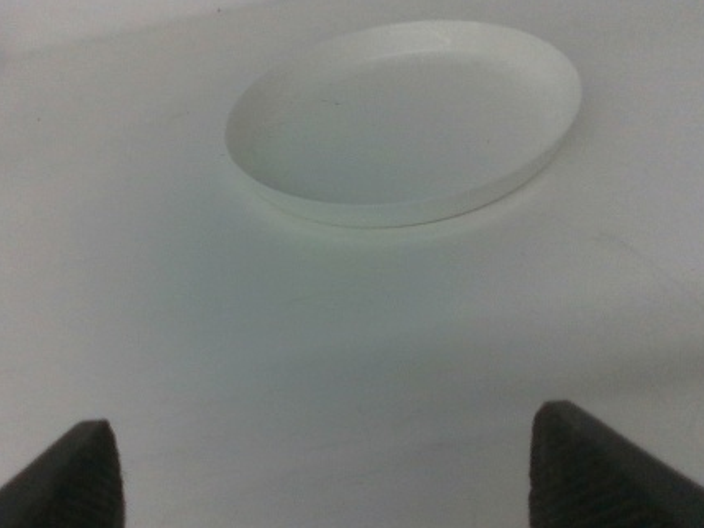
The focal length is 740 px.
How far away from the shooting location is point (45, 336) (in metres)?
0.326

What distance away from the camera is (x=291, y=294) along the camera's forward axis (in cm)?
32.6

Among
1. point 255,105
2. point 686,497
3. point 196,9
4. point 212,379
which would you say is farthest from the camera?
point 196,9

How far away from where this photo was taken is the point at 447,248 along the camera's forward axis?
334 millimetres

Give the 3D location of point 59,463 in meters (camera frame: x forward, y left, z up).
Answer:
(0.097, 0.039, -0.027)

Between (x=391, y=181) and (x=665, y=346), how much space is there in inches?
5.98

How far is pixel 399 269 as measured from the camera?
328 mm

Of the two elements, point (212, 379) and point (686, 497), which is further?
point (212, 379)

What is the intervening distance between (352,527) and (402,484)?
2.2cm

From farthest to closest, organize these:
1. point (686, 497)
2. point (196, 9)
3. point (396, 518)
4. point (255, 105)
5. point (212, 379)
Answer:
1. point (196, 9)
2. point (255, 105)
3. point (212, 379)
4. point (396, 518)
5. point (686, 497)

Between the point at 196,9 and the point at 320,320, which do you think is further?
the point at 196,9

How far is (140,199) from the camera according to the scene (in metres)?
0.400

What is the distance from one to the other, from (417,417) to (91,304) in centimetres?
16.5

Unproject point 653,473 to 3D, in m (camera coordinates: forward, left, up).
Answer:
(0.093, -0.037, -0.025)

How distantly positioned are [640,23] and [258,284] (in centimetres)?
30.4

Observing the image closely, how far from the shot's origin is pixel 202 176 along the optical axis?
16.08 inches

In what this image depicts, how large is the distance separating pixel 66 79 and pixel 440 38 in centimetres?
27.8

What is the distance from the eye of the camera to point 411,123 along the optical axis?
16.13 inches

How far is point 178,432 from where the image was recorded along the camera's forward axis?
27.5 centimetres

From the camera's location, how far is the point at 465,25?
45.8 cm

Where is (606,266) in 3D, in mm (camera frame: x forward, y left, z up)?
(312, -103, -1)

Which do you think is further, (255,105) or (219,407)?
(255,105)

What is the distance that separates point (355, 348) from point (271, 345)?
35mm
